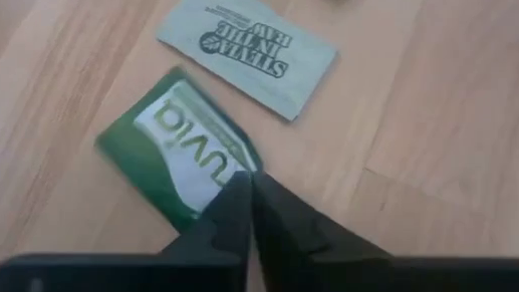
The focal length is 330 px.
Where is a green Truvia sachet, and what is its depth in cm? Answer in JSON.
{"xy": [178, 153], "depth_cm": 10.2}
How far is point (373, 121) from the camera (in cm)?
11.2
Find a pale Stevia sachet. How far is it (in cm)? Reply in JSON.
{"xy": [247, 44], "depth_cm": 11.4}
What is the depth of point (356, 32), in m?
0.118
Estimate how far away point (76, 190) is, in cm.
10.7
